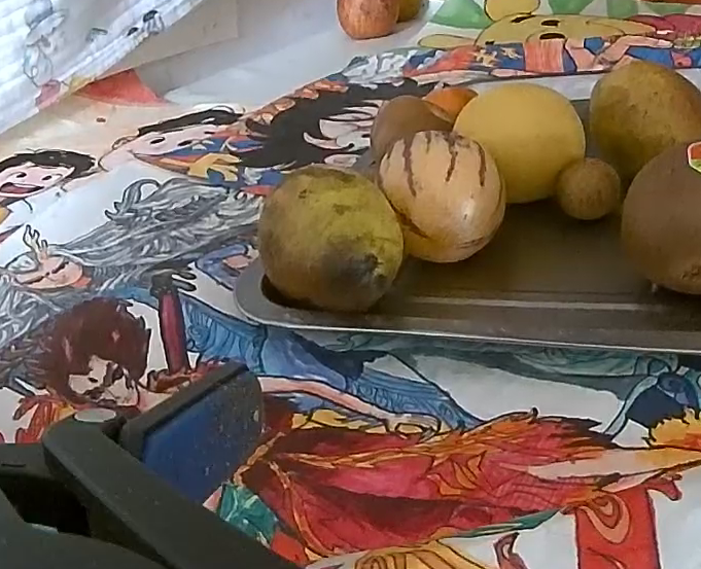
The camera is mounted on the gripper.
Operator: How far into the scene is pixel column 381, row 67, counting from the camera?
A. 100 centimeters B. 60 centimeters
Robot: B
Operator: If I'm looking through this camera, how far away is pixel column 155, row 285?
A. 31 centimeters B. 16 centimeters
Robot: A
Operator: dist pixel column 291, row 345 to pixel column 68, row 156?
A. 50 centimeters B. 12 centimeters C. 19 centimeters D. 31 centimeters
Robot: D
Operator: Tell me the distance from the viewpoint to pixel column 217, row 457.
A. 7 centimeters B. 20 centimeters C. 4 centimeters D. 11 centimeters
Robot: D
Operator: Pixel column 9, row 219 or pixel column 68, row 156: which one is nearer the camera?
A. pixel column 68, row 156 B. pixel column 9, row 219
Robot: B
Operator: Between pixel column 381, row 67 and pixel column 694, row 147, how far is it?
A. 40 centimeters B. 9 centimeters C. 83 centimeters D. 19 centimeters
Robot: A
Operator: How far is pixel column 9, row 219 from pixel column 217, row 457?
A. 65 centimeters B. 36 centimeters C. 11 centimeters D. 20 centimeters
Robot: B
